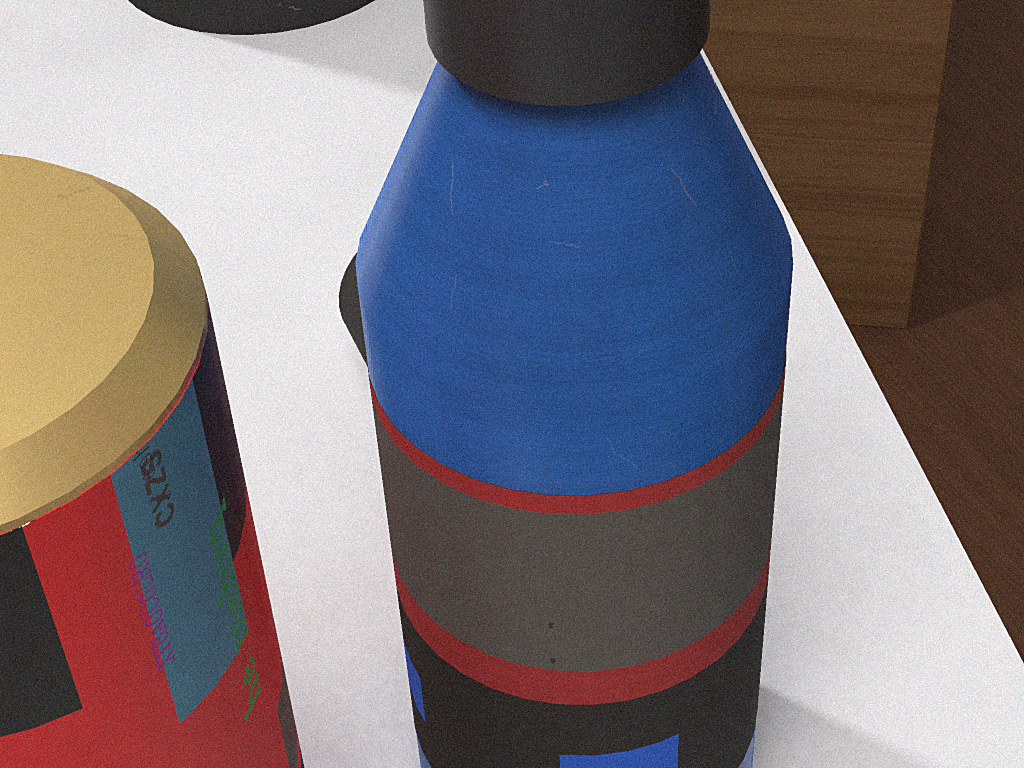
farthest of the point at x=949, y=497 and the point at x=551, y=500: the point at x=949, y=497
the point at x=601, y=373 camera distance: 200 millimetres
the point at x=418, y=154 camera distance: 203 millimetres
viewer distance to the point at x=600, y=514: 214 millimetres
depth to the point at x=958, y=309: 2181 millimetres
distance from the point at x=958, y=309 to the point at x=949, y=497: 300 millimetres
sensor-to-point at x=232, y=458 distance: 182 millimetres
